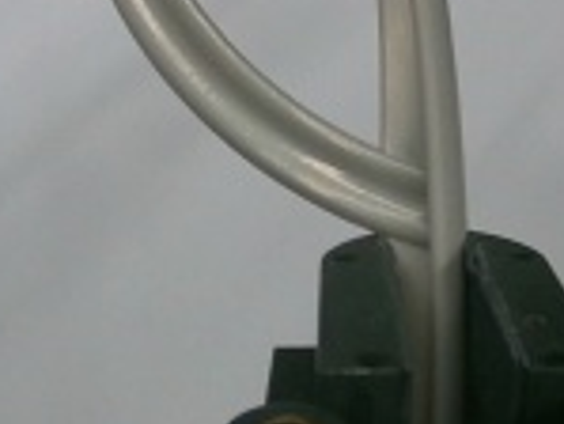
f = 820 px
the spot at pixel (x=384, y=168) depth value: 8.7 cm.
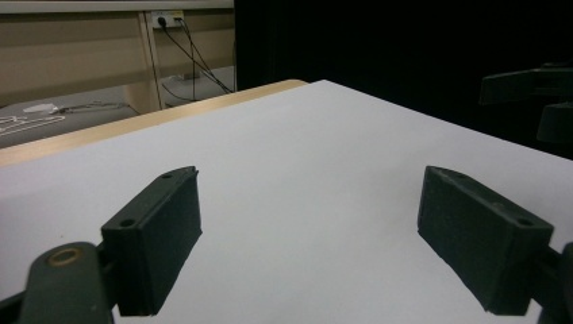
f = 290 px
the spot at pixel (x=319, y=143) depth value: 42.7 cm.
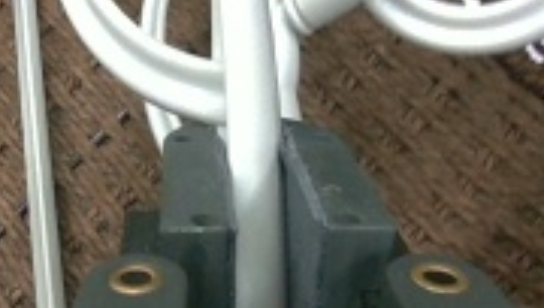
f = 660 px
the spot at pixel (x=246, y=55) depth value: 11.1 cm.
